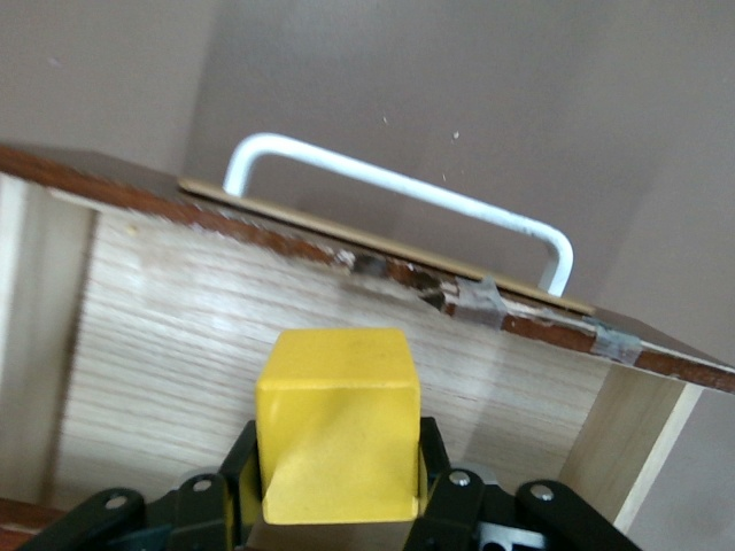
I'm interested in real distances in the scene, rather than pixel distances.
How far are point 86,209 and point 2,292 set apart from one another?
0.05 meters

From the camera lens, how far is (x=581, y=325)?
0.583 feet

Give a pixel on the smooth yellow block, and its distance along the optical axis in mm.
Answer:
(335, 424), 135 mm

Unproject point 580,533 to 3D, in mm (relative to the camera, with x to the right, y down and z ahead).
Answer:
(44, 54, 92)

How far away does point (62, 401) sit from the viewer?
9.63 inches

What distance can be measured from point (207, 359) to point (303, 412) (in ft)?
0.42

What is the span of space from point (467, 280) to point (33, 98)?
1.092 feet

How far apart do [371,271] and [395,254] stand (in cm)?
2.0

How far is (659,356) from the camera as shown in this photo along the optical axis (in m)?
0.18

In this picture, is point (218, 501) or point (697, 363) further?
point (697, 363)

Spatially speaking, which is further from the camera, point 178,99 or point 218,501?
point 178,99

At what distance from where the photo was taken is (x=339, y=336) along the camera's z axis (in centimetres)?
16.9

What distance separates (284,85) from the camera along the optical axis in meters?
0.32

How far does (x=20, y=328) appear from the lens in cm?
19.2

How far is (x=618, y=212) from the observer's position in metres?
0.36

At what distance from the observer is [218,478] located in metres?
0.12

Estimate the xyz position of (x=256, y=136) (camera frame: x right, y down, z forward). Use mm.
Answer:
(-85, -105, 330)

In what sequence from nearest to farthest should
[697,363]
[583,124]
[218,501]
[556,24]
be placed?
[218,501] → [697,363] → [556,24] → [583,124]
